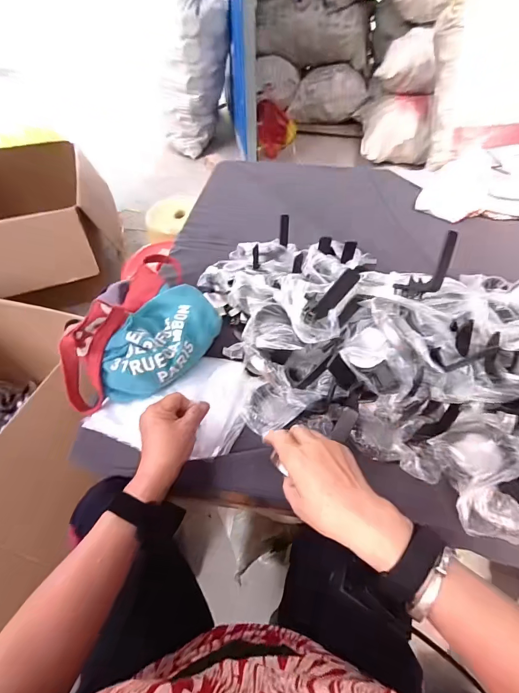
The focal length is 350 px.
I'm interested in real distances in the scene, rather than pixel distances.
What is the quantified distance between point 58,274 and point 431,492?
5.336 ft

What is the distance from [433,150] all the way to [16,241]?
6.592ft

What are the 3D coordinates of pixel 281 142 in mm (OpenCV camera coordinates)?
(150, -1406, 2446)

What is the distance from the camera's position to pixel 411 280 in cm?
44.0

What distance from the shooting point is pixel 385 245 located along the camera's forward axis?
2.555 ft

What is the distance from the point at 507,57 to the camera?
5.211 ft

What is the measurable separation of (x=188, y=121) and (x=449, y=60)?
56.27 inches

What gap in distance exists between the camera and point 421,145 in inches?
81.95

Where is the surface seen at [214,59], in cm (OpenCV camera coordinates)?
(-26.9, -171.7, 213.2)

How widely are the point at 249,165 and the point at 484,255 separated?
69.8 cm

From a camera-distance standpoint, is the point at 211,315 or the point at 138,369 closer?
the point at 138,369

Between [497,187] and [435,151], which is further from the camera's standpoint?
[435,151]

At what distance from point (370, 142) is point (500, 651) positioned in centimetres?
241.8

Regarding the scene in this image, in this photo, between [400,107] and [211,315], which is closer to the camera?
[211,315]

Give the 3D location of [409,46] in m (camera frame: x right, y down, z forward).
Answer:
(0.833, -1.669, 1.984)

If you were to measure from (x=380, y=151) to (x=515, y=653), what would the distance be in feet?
7.89

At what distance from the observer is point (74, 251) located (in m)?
1.56

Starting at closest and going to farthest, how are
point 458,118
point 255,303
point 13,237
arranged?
point 255,303, point 13,237, point 458,118

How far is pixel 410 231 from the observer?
0.82m

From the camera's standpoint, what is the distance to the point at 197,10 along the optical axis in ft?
6.21

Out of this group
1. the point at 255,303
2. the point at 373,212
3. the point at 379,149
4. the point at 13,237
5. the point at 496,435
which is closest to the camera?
the point at 496,435

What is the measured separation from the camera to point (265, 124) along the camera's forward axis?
2.36 meters

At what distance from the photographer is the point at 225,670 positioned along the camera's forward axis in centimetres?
29.7
